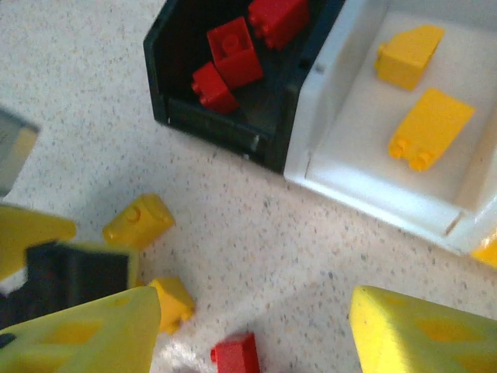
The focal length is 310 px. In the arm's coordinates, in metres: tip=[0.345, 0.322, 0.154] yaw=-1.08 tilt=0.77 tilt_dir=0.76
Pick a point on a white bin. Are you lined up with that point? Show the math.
White bin: pixel (365, 195)
Spot straight below the gripper: (300, 287)
Error right in the image ≈ 0.047 m
Error up in the image ≈ 0.056 m
Image right, in the arm's axes = (cos(yaw), sin(yaw)) = (cos(-1.08), sin(-1.08)) = (0.471, -0.882)
Image up, in the arm's axes = (-sin(yaw), cos(yaw)) = (0.882, 0.471)
Move = error right × image right + error up × image up = 0.047 × (0.471, -0.882) + 0.056 × (0.882, 0.471) = (0.072, -0.015) m
Target = tip + move = (0.345, 0.322) + (0.072, -0.015) = (0.417, 0.307) m
Distance to move = √(0.072² + (-0.015)²) = 0.074 m
Lined up (within 0.02 m)? 0.074 ≥ 0.02, so no
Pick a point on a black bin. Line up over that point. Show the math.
Black bin: pixel (221, 128)
Spot straight below the gripper: (300, 287)
Error right in the image ≈ -0.047 m
Error up in the image ≈ 0.114 m
Image right, in the arm's axes = (cos(yaw), sin(yaw)) = (cos(-1.08), sin(-1.08)) = (0.471, -0.882)
Image up, in the arm's axes = (-sin(yaw), cos(yaw)) = (0.882, 0.471)
Move = error right × image right + error up × image up = -0.047 × (0.471, -0.882) + 0.114 × (0.882, 0.471) = (0.078, 0.095) m
Target = tip + move = (0.345, 0.322) + (0.078, 0.095) = (0.423, 0.417) m
Distance to move = √(0.078² + 0.095²) = 0.123 m
Lined up before the move (within 0.02 m)? 0.123 ≥ 0.02, so no
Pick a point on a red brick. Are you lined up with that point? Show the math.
Red brick: pixel (237, 356)
Spot straight below the gripper: (300, 287)
Error right in the image ≈ -0.040 m
Error up in the image ≈ -0.042 m
Image right, in the arm's axes = (cos(yaw), sin(yaw)) = (cos(-1.08), sin(-1.08)) = (0.471, -0.882)
Image up, in the arm's axes = (-sin(yaw), cos(yaw)) = (0.882, 0.471)
Move = error right × image right + error up × image up = -0.040 × (0.471, -0.882) + (-0.042) × (0.882, 0.471) = (-0.056, 0.015) m
Target = tip + move = (0.345, 0.322) + (-0.056, 0.015) = (0.289, 0.337) m
Distance to move = √((-0.056)² + 0.015²) = 0.058 m
Lined up (within 0.02 m)? 0.058 ≥ 0.02, so no
